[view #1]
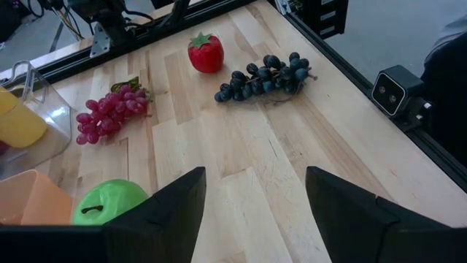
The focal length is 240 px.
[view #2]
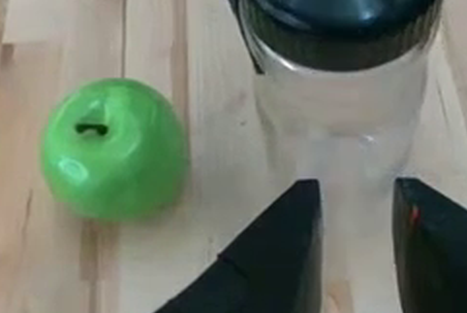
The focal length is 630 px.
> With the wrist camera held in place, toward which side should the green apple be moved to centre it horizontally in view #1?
right
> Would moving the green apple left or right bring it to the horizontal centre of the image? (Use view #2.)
right
